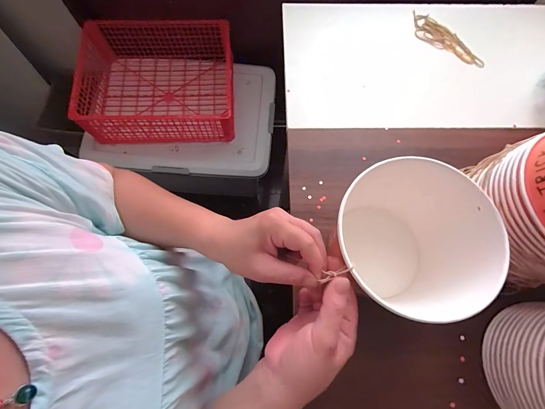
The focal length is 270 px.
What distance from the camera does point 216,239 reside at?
280 millimetres

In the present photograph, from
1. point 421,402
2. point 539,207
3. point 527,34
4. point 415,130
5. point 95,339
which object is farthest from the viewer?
point 527,34

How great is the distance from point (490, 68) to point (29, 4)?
44.21 inches

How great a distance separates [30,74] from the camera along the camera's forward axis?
0.851 metres

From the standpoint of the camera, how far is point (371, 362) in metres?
0.347

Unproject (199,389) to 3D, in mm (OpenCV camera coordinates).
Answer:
(-85, 216, 317)

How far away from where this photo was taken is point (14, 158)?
217mm

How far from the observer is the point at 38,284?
0.631 feet

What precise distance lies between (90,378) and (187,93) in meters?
0.904

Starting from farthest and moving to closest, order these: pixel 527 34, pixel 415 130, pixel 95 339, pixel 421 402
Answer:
pixel 527 34 > pixel 415 130 > pixel 421 402 > pixel 95 339

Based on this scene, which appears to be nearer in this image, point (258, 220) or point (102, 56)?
point (258, 220)

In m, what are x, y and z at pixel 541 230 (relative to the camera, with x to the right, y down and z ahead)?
(0.275, 0.027, 0.278)

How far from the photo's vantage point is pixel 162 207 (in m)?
0.330

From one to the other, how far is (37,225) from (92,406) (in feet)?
0.459

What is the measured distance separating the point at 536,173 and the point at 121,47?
109.6cm

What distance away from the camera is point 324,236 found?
394 mm

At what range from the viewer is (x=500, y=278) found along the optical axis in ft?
0.834

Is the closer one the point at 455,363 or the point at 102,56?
the point at 455,363

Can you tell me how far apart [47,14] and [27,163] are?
835 millimetres

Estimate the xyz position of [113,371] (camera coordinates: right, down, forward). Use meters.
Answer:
(-0.128, 0.134, 0.219)

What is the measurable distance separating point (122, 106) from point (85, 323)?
2.896 ft

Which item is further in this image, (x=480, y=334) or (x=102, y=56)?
(x=102, y=56)

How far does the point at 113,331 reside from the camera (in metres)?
0.226
